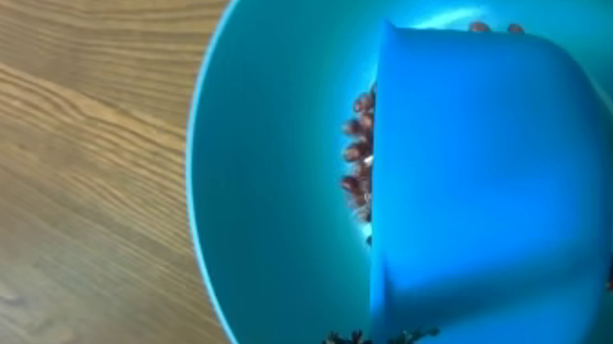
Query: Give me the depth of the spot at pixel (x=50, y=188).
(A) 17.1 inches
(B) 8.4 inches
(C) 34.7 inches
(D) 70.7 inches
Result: A
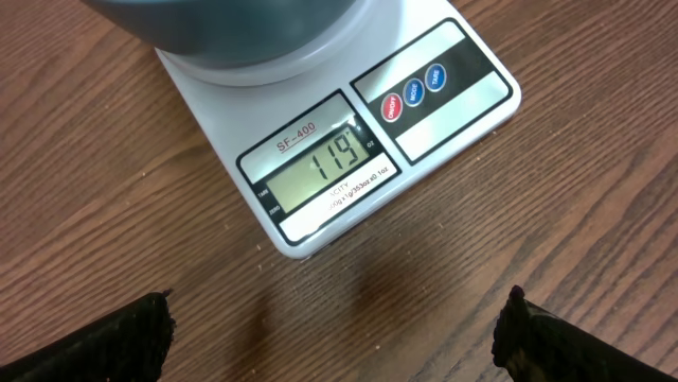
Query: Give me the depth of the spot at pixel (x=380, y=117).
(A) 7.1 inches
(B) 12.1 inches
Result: A
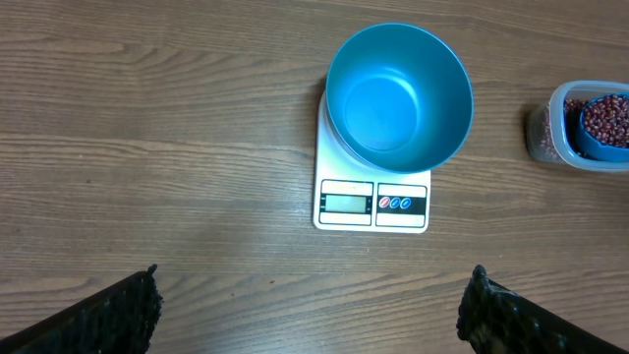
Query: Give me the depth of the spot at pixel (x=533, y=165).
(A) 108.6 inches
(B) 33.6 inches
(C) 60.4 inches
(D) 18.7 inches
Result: D
